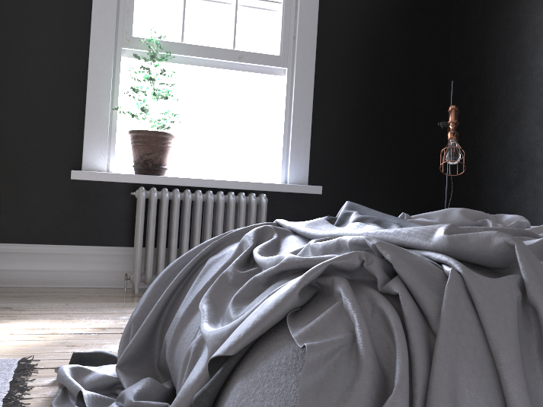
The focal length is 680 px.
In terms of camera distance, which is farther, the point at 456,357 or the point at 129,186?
the point at 129,186

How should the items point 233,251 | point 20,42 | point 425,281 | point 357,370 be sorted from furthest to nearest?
1. point 20,42
2. point 233,251
3. point 425,281
4. point 357,370

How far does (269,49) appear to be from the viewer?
5.71 metres

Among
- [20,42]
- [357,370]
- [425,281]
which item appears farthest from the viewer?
[20,42]

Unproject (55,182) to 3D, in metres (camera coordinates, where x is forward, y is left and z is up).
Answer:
(5.36, 1.67, 0.16)

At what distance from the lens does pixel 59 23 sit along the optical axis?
532 centimetres

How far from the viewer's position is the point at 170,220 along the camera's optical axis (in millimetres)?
5420

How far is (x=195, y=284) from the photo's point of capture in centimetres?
276

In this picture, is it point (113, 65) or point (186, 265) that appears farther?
point (113, 65)

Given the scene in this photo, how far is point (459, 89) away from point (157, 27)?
2.74 m

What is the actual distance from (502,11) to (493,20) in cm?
13

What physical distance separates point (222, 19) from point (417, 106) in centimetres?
197

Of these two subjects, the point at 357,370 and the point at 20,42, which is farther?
the point at 20,42

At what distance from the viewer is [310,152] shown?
233 inches

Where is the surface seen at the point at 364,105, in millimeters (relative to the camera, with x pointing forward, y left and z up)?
(6053, -842, 890)

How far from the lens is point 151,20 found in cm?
543

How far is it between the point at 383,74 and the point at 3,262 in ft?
11.7

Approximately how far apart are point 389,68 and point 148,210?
2.53 meters

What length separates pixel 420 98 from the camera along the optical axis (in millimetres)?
6206

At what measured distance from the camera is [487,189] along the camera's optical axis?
5588mm

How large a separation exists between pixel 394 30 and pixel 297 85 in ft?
3.75

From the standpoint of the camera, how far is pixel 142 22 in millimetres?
5412

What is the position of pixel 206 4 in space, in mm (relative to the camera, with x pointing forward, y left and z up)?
(5547, 536, 1640)
